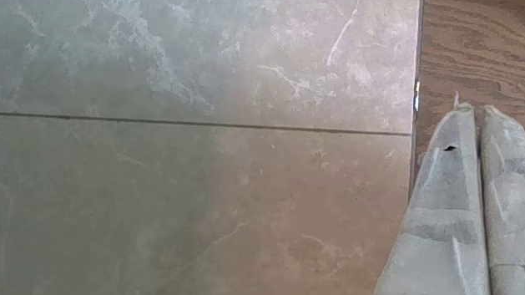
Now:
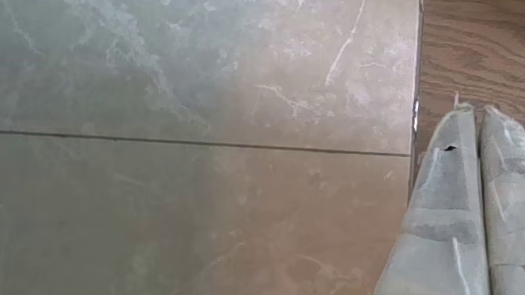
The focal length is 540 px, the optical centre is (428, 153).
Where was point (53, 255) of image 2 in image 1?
[57, 235]
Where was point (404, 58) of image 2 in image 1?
[405, 38]
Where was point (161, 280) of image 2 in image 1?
[164, 260]
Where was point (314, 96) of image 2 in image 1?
[315, 76]
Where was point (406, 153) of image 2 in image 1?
[407, 132]
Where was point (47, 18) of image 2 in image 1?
[51, 1]
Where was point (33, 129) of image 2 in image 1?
[37, 111]
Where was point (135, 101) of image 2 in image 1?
[138, 82]
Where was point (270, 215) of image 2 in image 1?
[273, 194]
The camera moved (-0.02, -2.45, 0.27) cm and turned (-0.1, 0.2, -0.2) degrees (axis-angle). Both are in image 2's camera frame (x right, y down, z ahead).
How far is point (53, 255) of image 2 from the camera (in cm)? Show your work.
In image 1: (57, 235)
Lens distortion: too large to triangulate
Estimated depth: about 61.7 cm
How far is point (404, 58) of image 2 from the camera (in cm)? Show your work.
In image 1: (405, 38)
Lens distortion: small
Corrected for the turn = (405, 38) rotated by (0.1, -0.2, 0.2) degrees = (404, 37)
Parallax in y = 37 - 58 = -21 px
Pixels from centre = 37 - 153 = -116 px
Depth = (focal length * move down - pixels from centre * move ahead) / parallax = (540 * (-2.45) - (-116) * 0.27) / (-21) = (-1323 - (-31.32)) / (-21) = -1291.68 / (-21) = 61.5 cm
